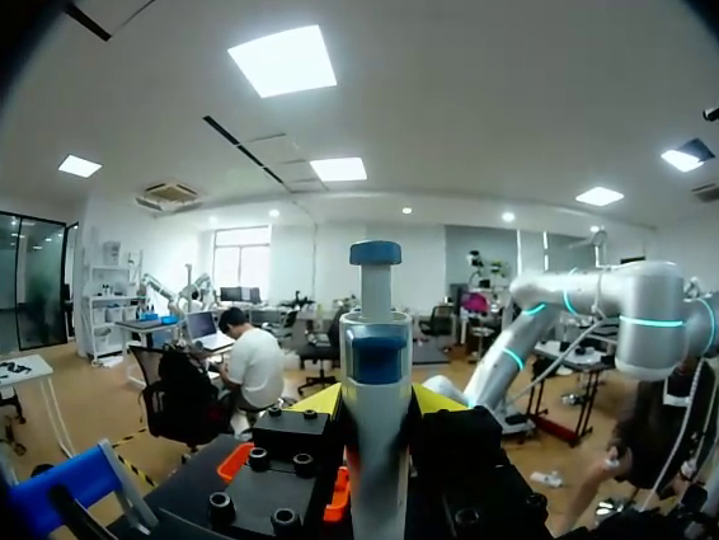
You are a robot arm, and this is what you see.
What is the direct line distance between the spot at pixel [238, 179] and the pipette located at [375, 350]? 3.83 meters
Give me the range from the camera to the pipette located at [375, 350]. 0.09 meters
Work out how far the spot at pixel [536, 421] is from the spot at pixel [357, 140]. 3.18 meters
In this picture, how far from the camera is the spot at pixel [238, 179]? 3.28 meters
Camera-to-spot at pixel [208, 113] range? 1.74 meters
Can you see whether the spot at pixel [390, 102] or the spot at pixel [357, 140] is farther from the camera? the spot at pixel [357, 140]
